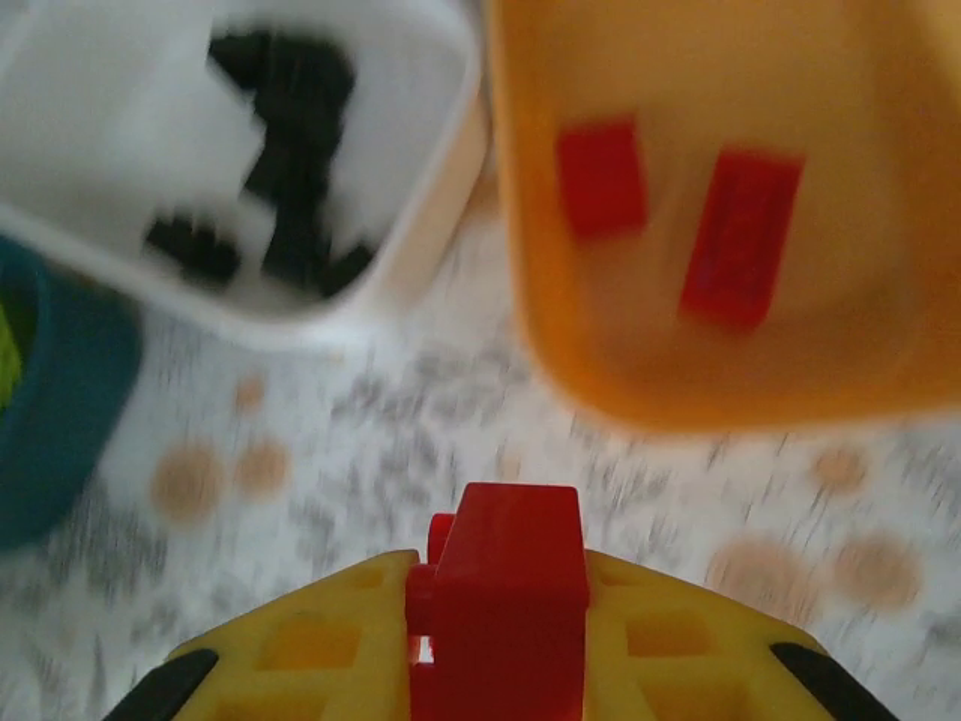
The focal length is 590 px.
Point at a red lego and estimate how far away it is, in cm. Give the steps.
Location: (745, 221)
Opposite edges: (720, 324), (761, 154)
Apparent span = sqrt((761 - 720)^2 + (324 - 154)^2) = 175 px
Real span: about 6.8 cm
Distance from the camera = focal length * real span / apparent span = 590 * 6.8 / 175 = 22.9 cm
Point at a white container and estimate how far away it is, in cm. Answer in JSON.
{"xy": [125, 131], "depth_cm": 33.7}
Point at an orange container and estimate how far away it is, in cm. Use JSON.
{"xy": [843, 83], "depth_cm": 25.1}
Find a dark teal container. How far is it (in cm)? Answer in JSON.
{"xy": [81, 364], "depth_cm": 26.4}
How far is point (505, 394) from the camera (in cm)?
26.0
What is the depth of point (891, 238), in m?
0.232
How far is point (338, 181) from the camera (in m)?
0.300
